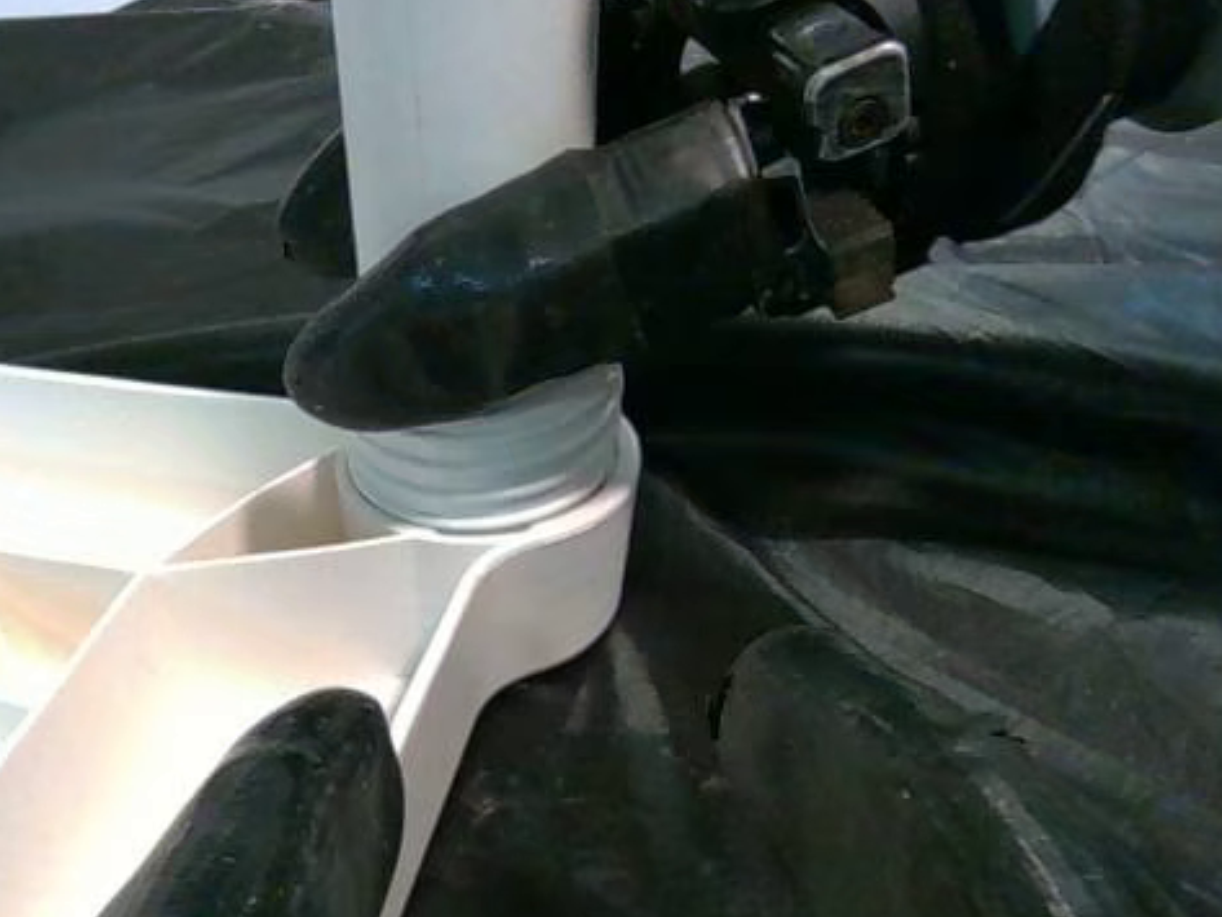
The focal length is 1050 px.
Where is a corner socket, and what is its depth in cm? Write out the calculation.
Location: (489, 525)
Edge pixels: (346, 504), (618, 431)
Size in the image = sqrt((618 - 346)^2 + (504 - 431)^2) = 282 px
Physical size: about 4.7 cm
Depth = focal length * physical size / size in the image = 1050 * 4.7 / 282 = 17.5 cm
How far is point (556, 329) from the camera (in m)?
0.137
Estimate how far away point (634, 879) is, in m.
0.152
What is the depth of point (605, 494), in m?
0.176
